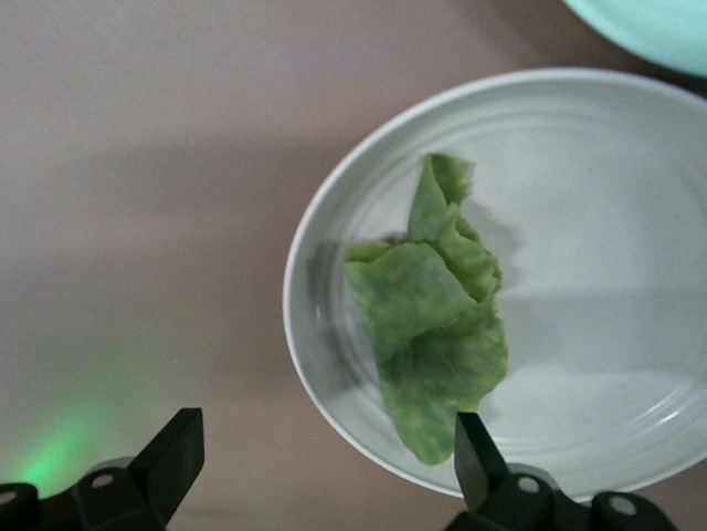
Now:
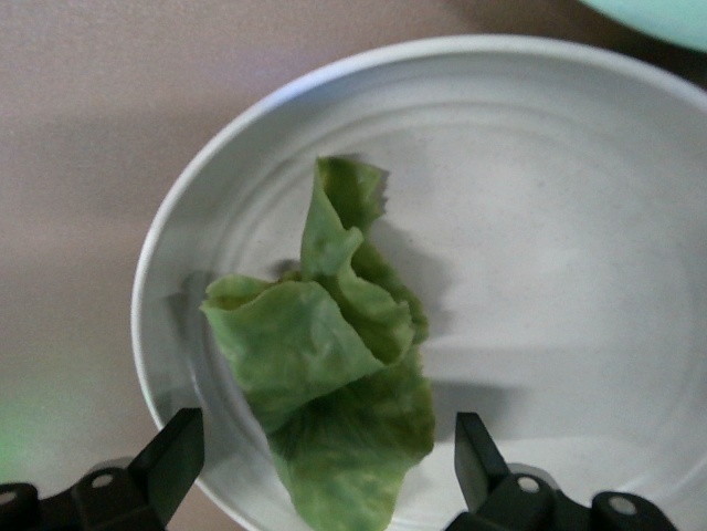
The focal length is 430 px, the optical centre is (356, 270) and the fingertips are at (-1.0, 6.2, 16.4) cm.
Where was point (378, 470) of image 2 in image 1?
[459, 397]
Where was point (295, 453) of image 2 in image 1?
[400, 379]
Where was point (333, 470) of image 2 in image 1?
[427, 395]
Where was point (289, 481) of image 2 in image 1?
[395, 403]
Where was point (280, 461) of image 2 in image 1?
[388, 387]
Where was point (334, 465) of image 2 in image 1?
[428, 390]
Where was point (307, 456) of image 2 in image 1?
[409, 382]
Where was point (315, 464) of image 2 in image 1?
[414, 389]
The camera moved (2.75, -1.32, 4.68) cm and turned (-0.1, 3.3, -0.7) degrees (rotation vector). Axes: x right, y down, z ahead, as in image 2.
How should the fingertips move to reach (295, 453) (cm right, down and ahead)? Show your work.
Same point in image 1: (400, 379)
Lens distortion: small
Corrected for the turn = (400, 379) rotated by (0.1, -3.3, 0.7) degrees = (374, 378)
Disparity in x = 374 − 295 = 79 px
Pixels from centre = 374 − 356 = 18 px
Depth = (focal length × move right − pixels from centre × move ahead) / disparity = (430 × 2.75 − 18 × 4.68) / 79 = (1182.5 − 84.24) / 79 = 1098.26 / 79 = 13.9 cm
Right of the camera = (x − centre x) × depth / focal length = (295 − 356) × 13.9 / 430 = -2.0 cm
Down from the camera = (y − centre y) × depth / focal length = (453 − 270) × 13.9 / 430 = 5.9 cm
Offset = (right, down, depth) − fingertips = (-2.0, 5.9, 13.9) − (-1.0, 6.2, 16.4) = (-1.0, -0.3, -2.5) cm
If I closed now, would that point be between the fingertips? yes
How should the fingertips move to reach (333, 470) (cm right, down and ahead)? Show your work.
Same point in image 1: (427, 395)
Lens distortion: small
Corrected for the turn = (427, 395) rotated by (0.1, -3.3, 0.7) degrees = (400, 394)
Disparity in y = 394 − 470 = -76 px
Pixels from centre = 394 − 270 = 124 px
Depth = (focal length × move down − pixels from centre × move ahead) / disparity = (430 × (-1.32) − 124 × 4.68) / (-76) = (-567.6 − 580.32) / (-76) = -1147.92 / (-76) = 15.1 cm
Right of the camera = (x − centre x) × depth / focal length = (333 − 356) × 15.1 / 430 = -0.8 cm
Down from the camera = (y − centre y) × depth / focal length = (470 − 270) × 15.1 / 430 = 7.0 cm
Offset = (right, down, depth) − fingertips = (-0.8, 7.0, 15.1) − (-1.0, 6.2, 16.4) = (0.2, 0.8, -1.3) cm
If I closed now, would that point be between the fingertips? yes
